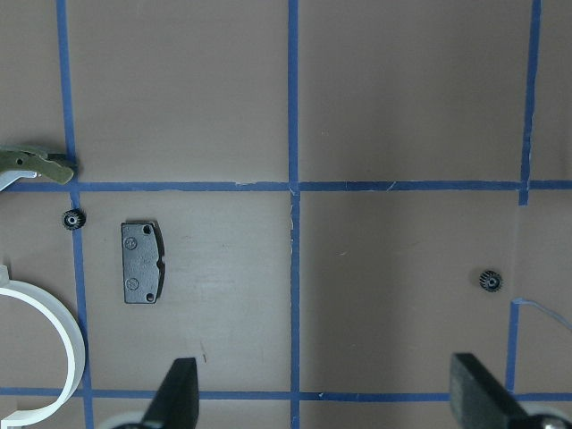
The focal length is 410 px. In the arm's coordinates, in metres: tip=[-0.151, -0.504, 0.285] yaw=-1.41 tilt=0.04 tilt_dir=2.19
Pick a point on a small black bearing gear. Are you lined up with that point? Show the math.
Small black bearing gear: at (74, 218)
Going straight down, the gripper lands at: (308, 236)
Error right in the picture ≈ -0.250 m
Error up in the picture ≈ 0.021 m
Picture right, in the arm's axes = (cos(yaw), sin(yaw)) = (cos(-1.41), sin(-1.41)) = (0.160, -0.987)
Picture up, in the arm's axes = (-sin(yaw), cos(yaw)) = (0.987, 0.160)
Move = error right × picture right + error up × picture up = -0.250 × (0.160, -0.987) + 0.021 × (0.987, 0.160) = (-0.019, 0.250) m
Target = tip + move = (-0.151, -0.504) + (-0.019, 0.250) = (-0.170, -0.254) m
Distance to move = √((-0.019)² + 0.250²) = 0.251 m
Lined up (within 0.02 m)? 0.251 ≥ 0.02, so no
